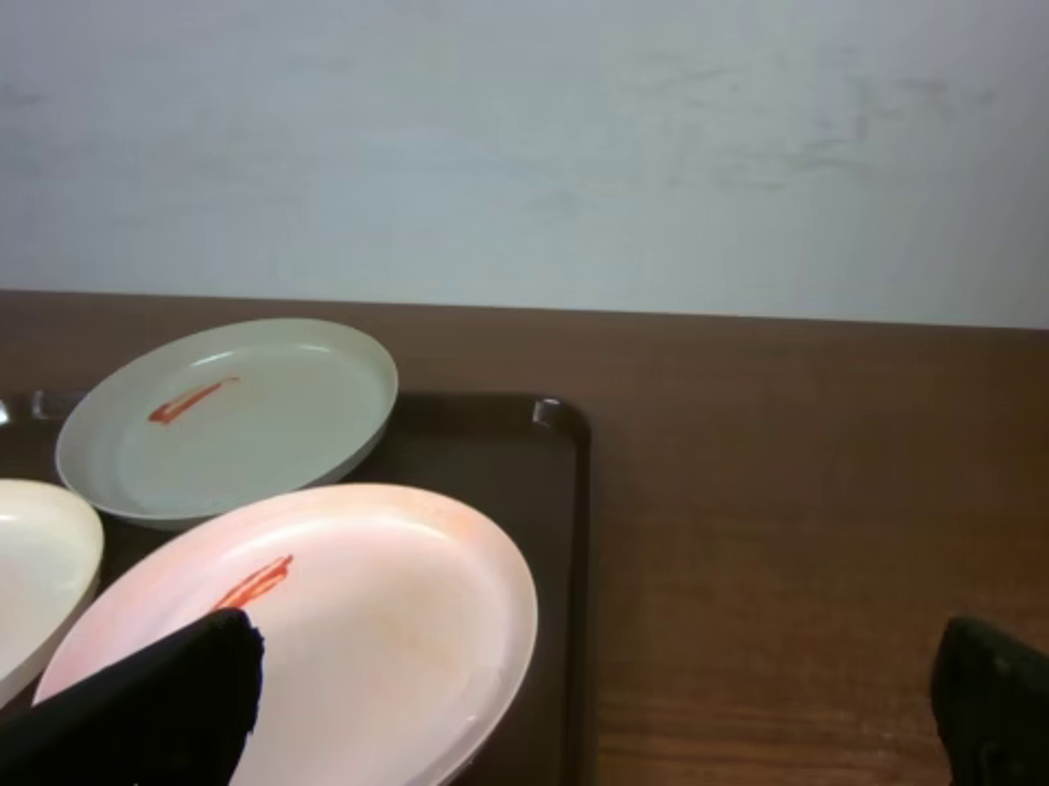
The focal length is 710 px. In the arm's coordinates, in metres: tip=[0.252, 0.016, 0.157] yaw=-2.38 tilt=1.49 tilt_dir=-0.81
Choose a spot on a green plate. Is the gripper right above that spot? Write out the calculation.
Green plate: pixel (228, 420)
Spot straight below the gripper: below the image
Error right in the image ~ -0.227 m
Error up in the image ~ 0.306 m
Image right, in the arm's axes = (cos(yaw), sin(yaw)) = (cos(-2.38), sin(-2.38)) = (-0.724, -0.690)
Image up, in the arm's axes = (-sin(yaw), cos(yaw)) = (0.690, -0.724)
Move = error right * image right + error up * image up = -0.227 * (-0.724, -0.690) + 0.306 * (0.690, -0.724) = (0.375, -0.065) m
Goal = tip + move = (0.252, 0.016) + (0.375, -0.065) = (0.627, -0.049) m
Length of the move = sqrt(0.375**2 + (-0.065)**2) = 0.381 m
Lined up (within 0.02 m)? 0.381 >= 0.02, so no
